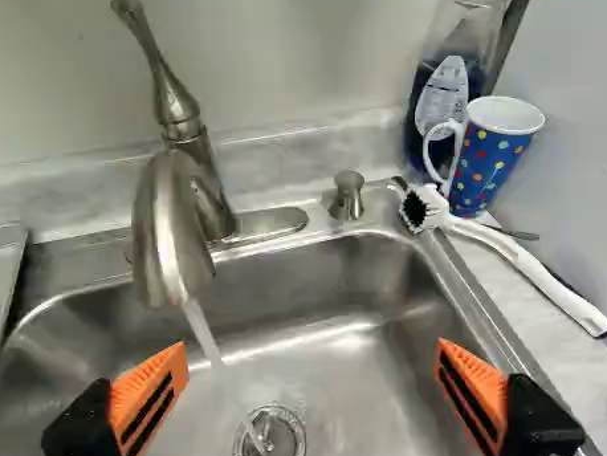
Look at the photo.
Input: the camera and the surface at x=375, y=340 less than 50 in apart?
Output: yes
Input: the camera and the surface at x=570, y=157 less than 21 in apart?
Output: yes
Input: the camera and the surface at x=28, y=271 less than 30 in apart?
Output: yes
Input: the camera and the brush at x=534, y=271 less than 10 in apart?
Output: no
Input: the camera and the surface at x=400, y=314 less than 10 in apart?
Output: no
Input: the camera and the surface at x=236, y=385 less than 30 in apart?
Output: yes
